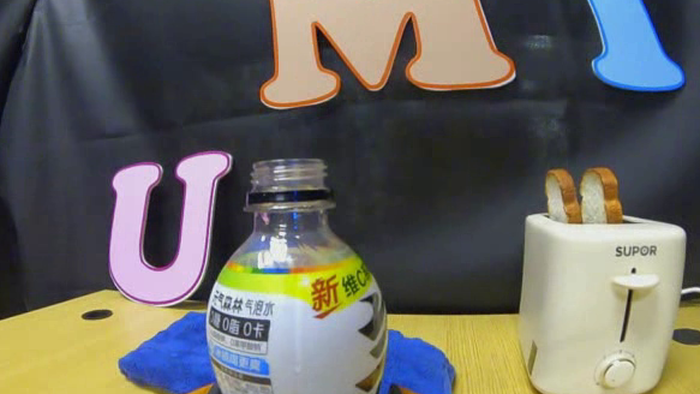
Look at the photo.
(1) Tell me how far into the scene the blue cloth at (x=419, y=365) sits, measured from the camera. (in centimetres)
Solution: 29.7 cm or so.
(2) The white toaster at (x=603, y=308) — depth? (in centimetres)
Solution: Its depth is about 24.2 cm.
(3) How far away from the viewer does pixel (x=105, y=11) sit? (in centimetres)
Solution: 71.5 cm, roughly.
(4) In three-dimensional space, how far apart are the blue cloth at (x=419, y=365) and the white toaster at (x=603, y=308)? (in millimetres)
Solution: Just about 167 mm.
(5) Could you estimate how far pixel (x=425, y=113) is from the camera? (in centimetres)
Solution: Pixel (x=425, y=113) sits about 53.3 cm away.
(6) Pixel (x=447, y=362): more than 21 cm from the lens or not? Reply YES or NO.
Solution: YES.
